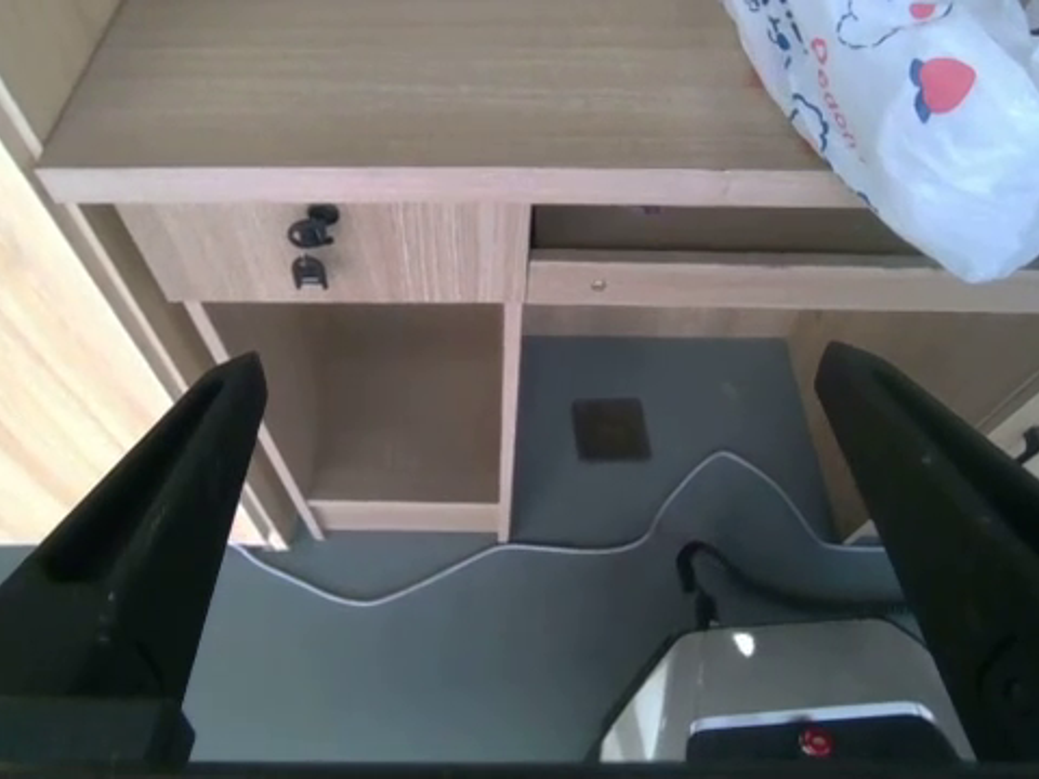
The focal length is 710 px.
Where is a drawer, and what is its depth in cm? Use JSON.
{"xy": [412, 252], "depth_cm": 52.3}
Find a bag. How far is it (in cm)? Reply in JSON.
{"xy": [936, 100], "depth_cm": 34.7}
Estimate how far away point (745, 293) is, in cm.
55.7
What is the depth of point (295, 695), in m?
0.944
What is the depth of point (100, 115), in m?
0.472
